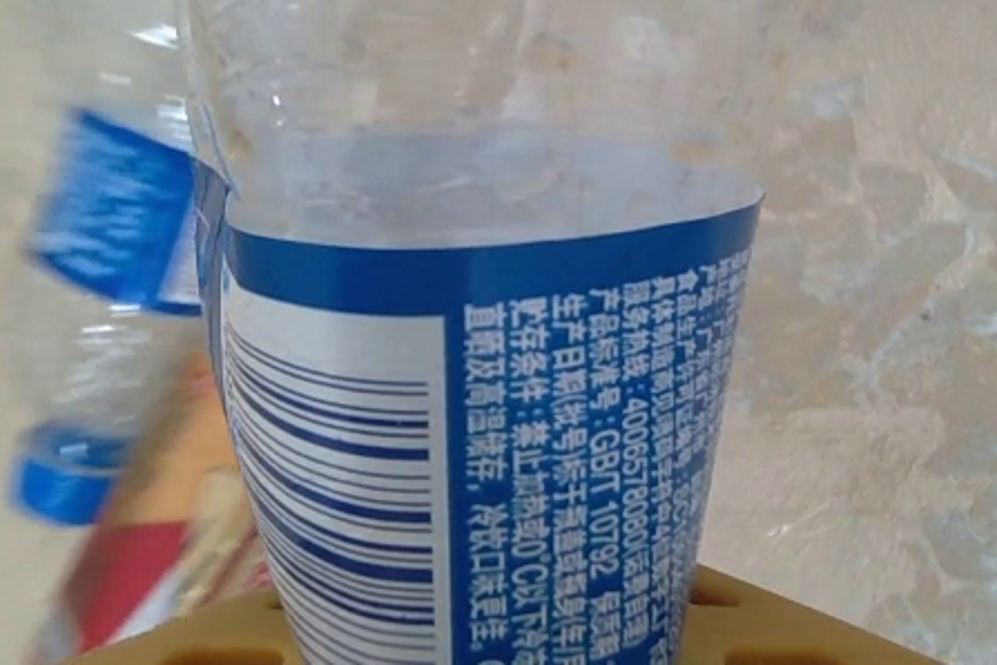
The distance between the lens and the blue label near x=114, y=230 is 21.3 centimeters.
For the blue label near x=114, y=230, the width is 3.7 centimeters.
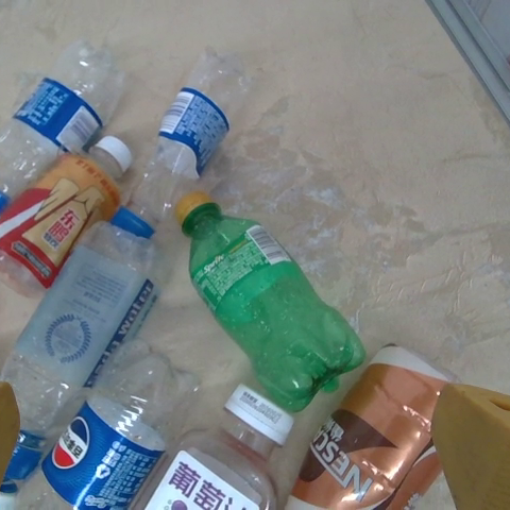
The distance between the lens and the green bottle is 22.0 centimeters.
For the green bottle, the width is 5.8 centimeters.
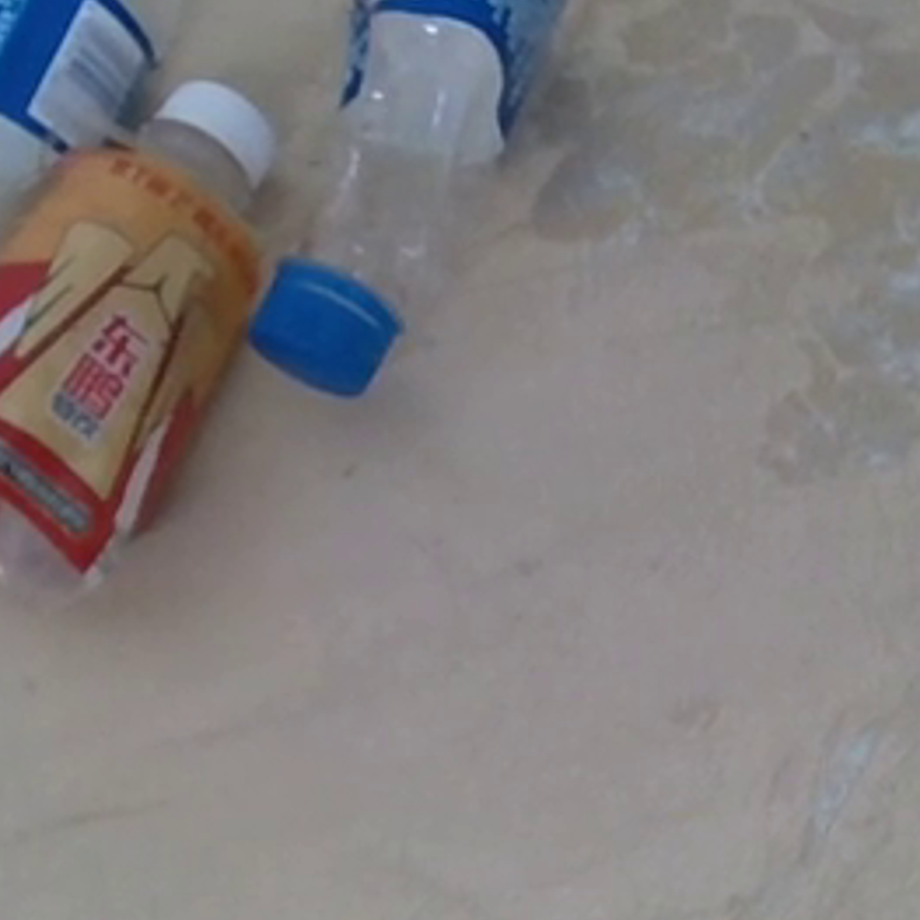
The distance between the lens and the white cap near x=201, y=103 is 33.5 centimeters.
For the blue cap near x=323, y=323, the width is 2.8 centimeters.
